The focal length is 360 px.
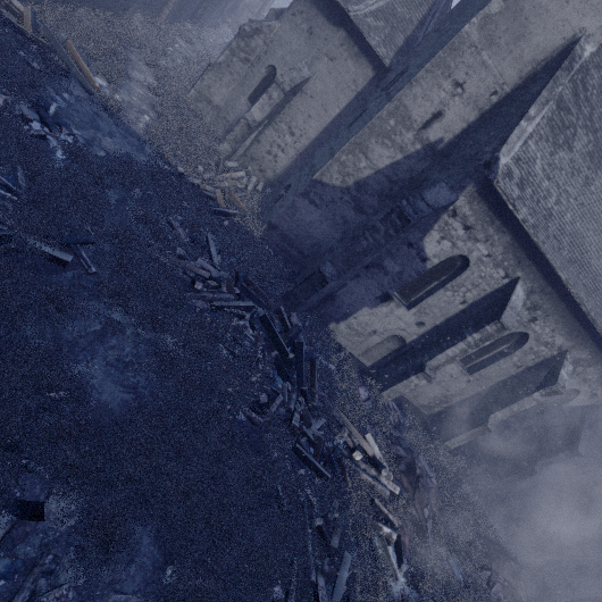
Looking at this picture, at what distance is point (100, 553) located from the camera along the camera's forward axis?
4740 mm

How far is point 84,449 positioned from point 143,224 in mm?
5665

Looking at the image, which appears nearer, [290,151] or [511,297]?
[511,297]

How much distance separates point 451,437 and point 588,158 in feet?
36.2

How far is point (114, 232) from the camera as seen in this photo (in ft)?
26.5

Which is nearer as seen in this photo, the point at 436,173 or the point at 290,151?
the point at 436,173

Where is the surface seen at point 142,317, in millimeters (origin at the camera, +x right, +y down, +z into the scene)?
(-3258, 338, 7284)

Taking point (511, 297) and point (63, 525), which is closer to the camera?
point (63, 525)

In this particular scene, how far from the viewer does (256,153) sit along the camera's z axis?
16392mm

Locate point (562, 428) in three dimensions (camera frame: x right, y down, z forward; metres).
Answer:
(11.48, 5.63, 16.59)

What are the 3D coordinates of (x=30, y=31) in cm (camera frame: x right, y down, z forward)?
(-773, -768, 1001)

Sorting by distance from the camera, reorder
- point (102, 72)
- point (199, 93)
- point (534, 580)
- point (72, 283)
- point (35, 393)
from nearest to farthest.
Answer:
point (35, 393)
point (72, 283)
point (102, 72)
point (534, 580)
point (199, 93)

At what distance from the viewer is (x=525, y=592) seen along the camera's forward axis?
39.6ft

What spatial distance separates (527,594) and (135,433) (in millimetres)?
13909

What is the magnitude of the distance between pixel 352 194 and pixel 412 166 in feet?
7.14

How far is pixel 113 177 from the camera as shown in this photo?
9.21 m

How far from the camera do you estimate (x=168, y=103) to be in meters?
14.5

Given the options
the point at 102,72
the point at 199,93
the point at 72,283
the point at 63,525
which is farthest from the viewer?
the point at 199,93

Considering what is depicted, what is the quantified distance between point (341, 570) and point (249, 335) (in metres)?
5.61

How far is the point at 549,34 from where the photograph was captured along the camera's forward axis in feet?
34.6

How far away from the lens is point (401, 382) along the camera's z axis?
13238mm

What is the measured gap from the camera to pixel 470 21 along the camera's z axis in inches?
407

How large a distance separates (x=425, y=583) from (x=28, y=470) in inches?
363
